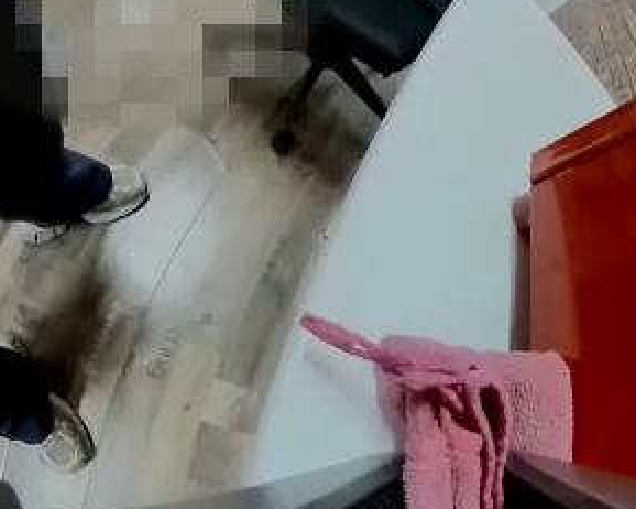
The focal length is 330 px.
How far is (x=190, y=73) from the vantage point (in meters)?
1.01

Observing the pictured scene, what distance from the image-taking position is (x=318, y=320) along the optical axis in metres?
0.12

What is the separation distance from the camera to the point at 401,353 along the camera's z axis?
0.337ft

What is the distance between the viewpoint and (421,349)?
101 millimetres

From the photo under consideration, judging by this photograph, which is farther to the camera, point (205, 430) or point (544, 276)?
point (205, 430)

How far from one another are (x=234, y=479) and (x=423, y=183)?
0.82m

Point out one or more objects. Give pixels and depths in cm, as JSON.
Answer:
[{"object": "folded pink cloth", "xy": [480, 402], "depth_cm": 8.8}]

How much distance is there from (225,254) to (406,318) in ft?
2.63

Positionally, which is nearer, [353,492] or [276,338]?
[353,492]

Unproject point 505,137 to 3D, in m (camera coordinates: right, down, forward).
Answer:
(0.117, -0.082, 0.192)

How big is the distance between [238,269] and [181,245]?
0.15 metres

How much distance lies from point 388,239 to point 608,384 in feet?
0.34

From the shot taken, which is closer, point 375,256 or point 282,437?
point 282,437

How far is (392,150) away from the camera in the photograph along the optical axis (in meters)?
0.15

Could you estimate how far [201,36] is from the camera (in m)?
1.06

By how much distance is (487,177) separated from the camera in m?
0.17

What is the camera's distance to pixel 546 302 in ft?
0.37

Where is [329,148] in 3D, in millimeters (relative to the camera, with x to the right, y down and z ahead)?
(23, -332, 1076)
